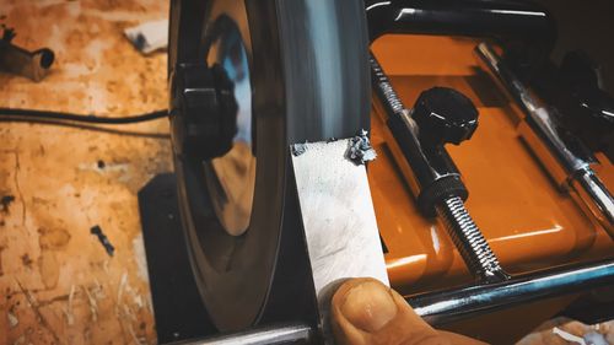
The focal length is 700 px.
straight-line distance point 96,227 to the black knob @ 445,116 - 230 mm.
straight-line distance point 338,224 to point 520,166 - 149 mm.
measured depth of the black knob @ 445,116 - 308 mm.
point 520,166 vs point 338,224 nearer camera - Point 338,224.
